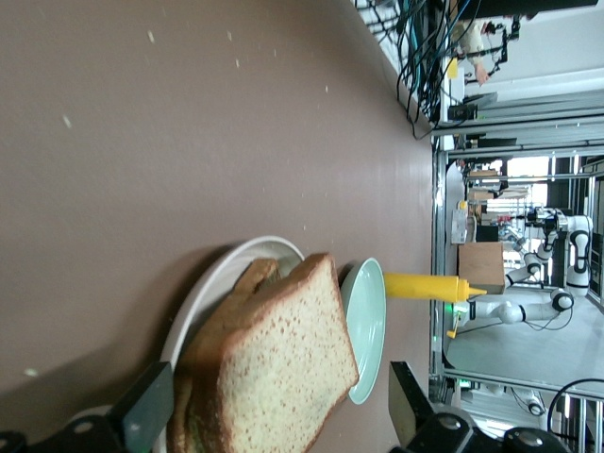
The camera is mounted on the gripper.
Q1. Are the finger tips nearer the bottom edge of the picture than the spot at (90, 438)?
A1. nope

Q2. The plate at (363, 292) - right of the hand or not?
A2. yep

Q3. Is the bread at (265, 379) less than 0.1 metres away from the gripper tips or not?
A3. yep

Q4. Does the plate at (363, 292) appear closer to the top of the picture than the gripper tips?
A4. yep

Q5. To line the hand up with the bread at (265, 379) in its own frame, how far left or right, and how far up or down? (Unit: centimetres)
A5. left by 1.3 centimetres and down by 3.2 centimetres

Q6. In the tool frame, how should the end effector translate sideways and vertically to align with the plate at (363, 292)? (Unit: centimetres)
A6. right by 10.0 centimetres and down by 6.8 centimetres

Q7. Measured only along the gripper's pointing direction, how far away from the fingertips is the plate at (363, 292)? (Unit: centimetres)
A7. roughly 39.9 centimetres

